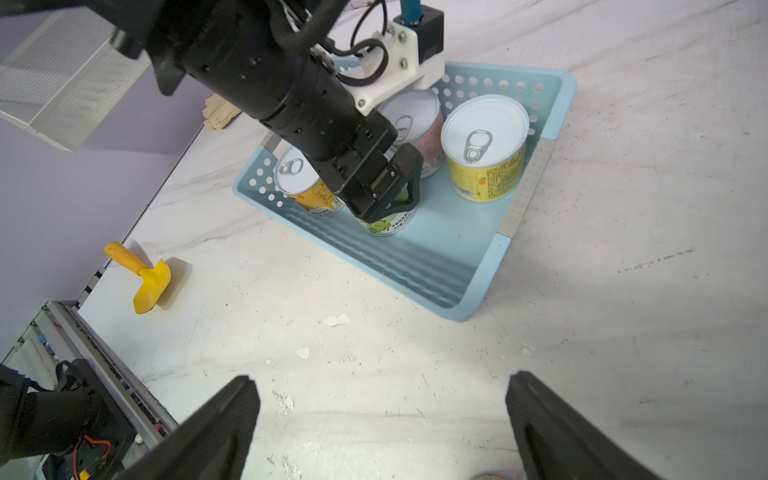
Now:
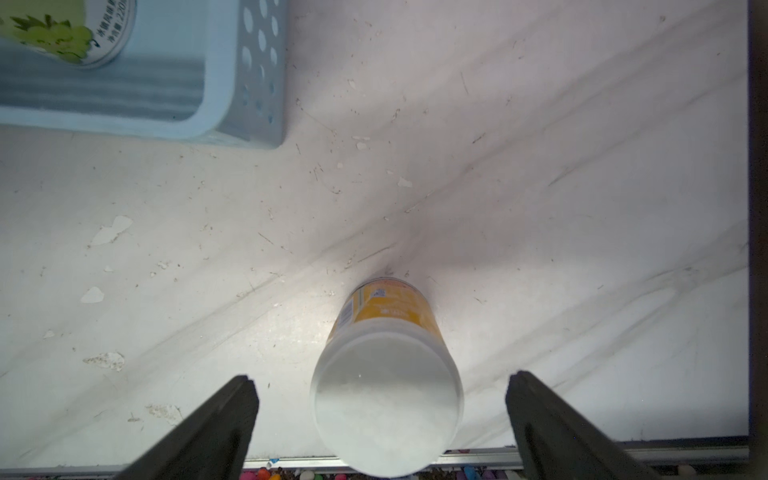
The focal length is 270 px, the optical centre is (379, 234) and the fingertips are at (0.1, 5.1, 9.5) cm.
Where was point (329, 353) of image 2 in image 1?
out of view
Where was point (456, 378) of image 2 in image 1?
out of view
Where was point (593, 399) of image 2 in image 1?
out of view
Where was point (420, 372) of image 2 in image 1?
out of view
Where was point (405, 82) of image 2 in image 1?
[576, 322]
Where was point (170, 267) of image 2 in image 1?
[354, 362]
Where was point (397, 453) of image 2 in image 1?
out of view
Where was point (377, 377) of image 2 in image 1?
out of view
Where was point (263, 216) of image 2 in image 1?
[430, 363]
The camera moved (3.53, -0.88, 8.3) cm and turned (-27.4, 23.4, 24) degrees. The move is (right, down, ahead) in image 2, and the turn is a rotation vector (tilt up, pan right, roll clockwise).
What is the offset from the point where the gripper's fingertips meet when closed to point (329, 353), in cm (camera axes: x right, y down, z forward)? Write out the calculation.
In image 1: out of view, so can't triangulate
Depth ≈ 11.6 cm
Right of the camera ≈ -2.1 cm
Down from the camera ≈ 4.8 cm
Offset = (right, down, depth) − fingertips = (-2.1, 4.8, 11.6) − (0.1, 5.1, 9.5) = (-2.2, -0.3, 2.1) cm
Would closing now pinch that exact spot? no
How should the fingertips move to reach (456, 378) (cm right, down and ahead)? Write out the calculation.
In image 1: out of view, so can't triangulate
Depth ≈ 11.4 cm
Right of the camera ≈ 3.3 cm
Down from the camera ≈ 5.7 cm
Offset = (right, down, depth) − fingertips = (3.3, 5.7, 11.4) − (0.1, 5.1, 9.5) = (3.2, 0.6, 1.9) cm
Would closing now pinch that exact spot? maybe
